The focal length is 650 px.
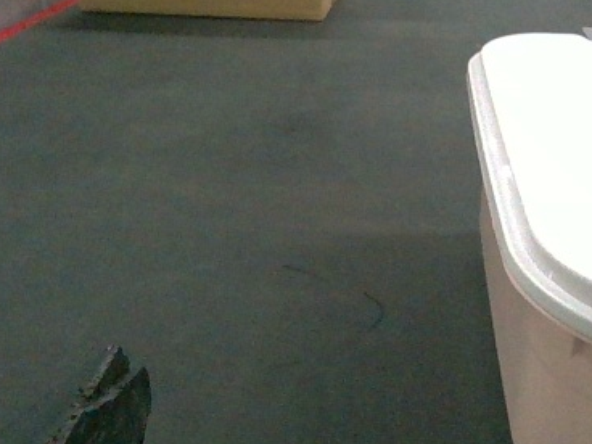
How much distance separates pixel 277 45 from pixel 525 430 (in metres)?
0.849

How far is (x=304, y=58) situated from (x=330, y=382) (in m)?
0.678

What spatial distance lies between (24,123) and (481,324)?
592mm

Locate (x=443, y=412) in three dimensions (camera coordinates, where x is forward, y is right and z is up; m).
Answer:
(0.367, 0.084, -0.110)

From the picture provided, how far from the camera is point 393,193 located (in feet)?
1.969

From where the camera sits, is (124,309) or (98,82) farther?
(98,82)

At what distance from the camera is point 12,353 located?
43.2 cm

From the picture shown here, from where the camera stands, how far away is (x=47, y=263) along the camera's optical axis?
523mm

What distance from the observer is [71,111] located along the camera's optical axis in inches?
31.89

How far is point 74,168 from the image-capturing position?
26.51 inches

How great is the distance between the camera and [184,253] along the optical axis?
20.73 inches

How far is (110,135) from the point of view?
742 mm

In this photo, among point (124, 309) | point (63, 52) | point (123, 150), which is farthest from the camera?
point (63, 52)

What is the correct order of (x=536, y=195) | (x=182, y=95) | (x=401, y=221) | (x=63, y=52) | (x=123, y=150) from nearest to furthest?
(x=536, y=195) < (x=401, y=221) < (x=123, y=150) < (x=182, y=95) < (x=63, y=52)

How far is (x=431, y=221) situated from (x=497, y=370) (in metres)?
0.186

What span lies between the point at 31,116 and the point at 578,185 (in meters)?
0.689

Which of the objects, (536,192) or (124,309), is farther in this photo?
(124,309)

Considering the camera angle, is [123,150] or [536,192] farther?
[123,150]

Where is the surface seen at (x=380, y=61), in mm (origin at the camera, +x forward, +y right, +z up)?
(959, 125, 238)

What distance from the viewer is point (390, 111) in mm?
788

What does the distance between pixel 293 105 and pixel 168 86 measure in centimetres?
18.3

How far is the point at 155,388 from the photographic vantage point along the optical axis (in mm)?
394

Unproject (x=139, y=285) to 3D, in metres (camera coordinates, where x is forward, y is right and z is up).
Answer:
(0.491, -0.115, -0.047)
